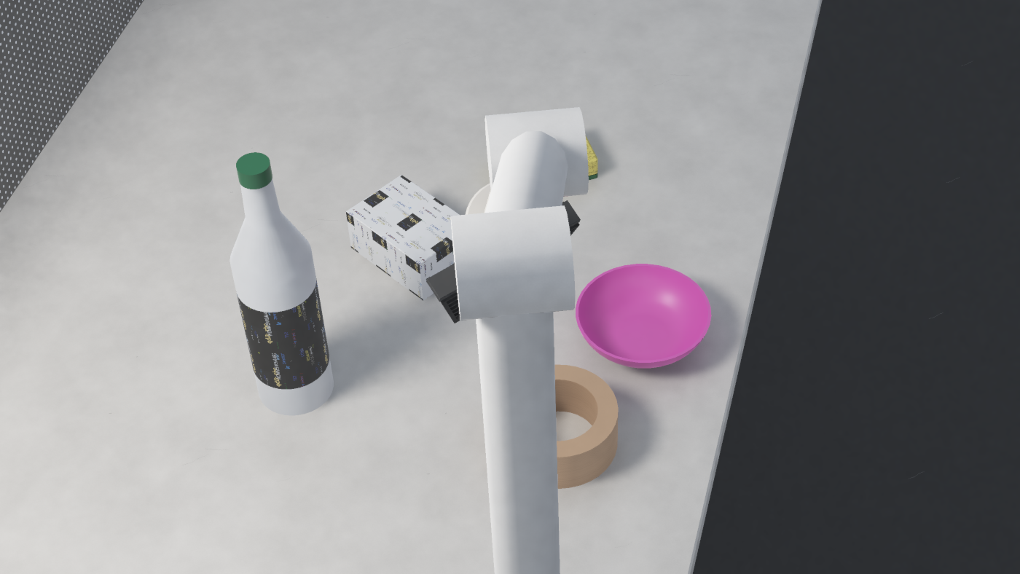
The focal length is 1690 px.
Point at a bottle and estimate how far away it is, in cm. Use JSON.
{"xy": [278, 299], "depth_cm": 156.0}
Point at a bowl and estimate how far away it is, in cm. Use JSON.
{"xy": [642, 315], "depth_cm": 175.1}
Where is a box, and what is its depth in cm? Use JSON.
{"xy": [403, 234], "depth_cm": 177.3}
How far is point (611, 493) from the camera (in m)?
1.60
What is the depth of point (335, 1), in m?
2.15
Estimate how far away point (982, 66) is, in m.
3.17
